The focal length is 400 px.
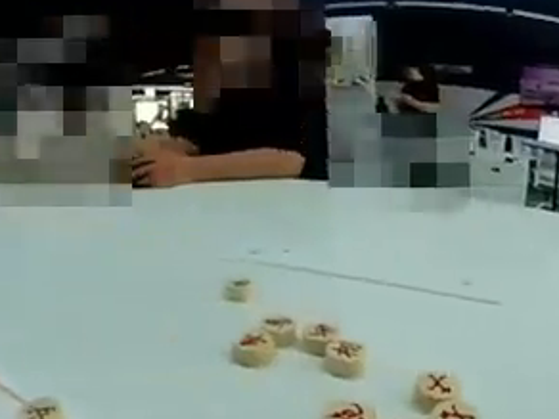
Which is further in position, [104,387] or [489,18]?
[489,18]

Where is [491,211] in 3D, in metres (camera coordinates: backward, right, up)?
(-0.704, 0.407, 0.012)

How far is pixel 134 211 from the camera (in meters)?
0.697

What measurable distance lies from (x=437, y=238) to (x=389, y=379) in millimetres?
340

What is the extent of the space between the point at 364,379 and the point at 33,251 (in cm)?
46.9

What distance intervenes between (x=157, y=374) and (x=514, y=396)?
0.218 metres

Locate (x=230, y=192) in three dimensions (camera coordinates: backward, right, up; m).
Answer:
(-0.846, -0.102, 0.037)

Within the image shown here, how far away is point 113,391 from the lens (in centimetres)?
20.0

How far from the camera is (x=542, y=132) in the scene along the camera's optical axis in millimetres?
2568

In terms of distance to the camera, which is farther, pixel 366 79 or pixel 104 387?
pixel 366 79

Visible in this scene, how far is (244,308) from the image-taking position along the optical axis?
31.0 centimetres

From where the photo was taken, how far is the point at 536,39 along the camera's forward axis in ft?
13.526

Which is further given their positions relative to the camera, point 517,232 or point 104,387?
point 517,232

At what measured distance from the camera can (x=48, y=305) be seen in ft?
1.021

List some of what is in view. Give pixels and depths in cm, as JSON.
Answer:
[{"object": "seated person", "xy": [240, 110], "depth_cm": 105.4}]

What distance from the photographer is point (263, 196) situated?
80.1 centimetres

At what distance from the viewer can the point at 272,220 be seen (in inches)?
23.56

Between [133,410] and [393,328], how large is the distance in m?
0.190
